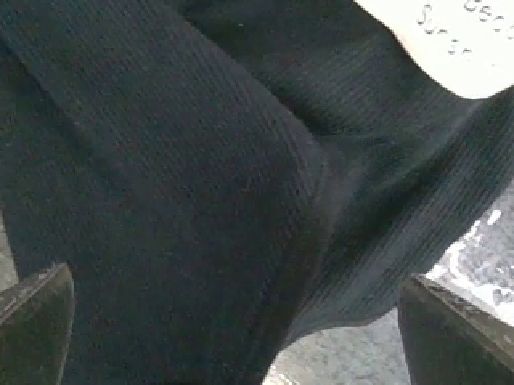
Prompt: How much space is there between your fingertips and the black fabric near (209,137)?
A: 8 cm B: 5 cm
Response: B: 5 cm

